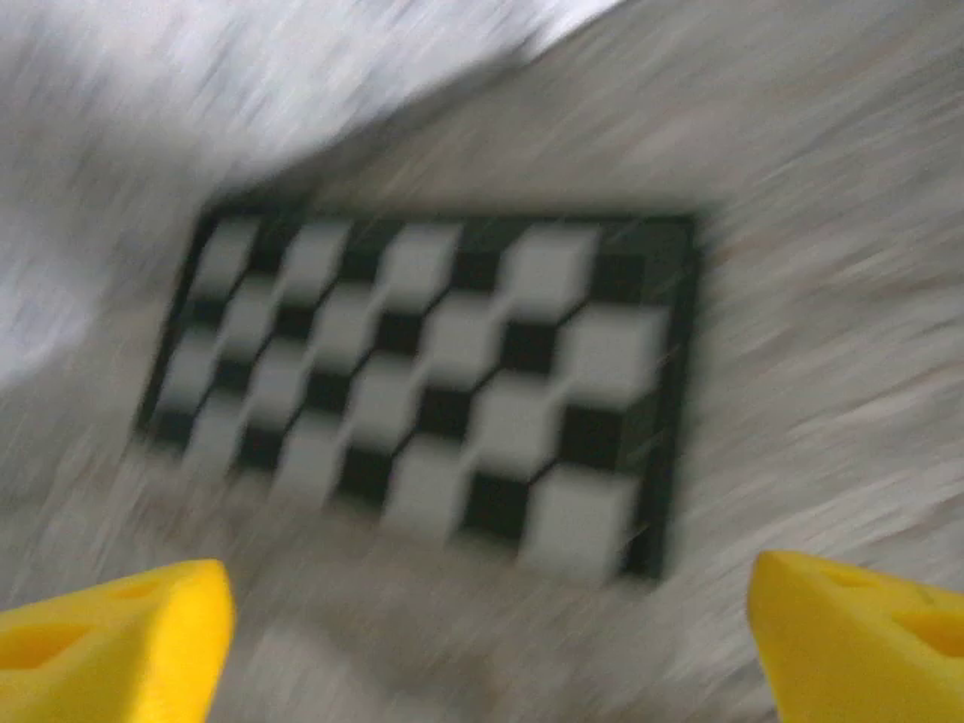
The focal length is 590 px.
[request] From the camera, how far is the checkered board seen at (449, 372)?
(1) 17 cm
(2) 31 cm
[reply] 2
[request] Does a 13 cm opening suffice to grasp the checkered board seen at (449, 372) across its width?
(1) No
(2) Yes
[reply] 1
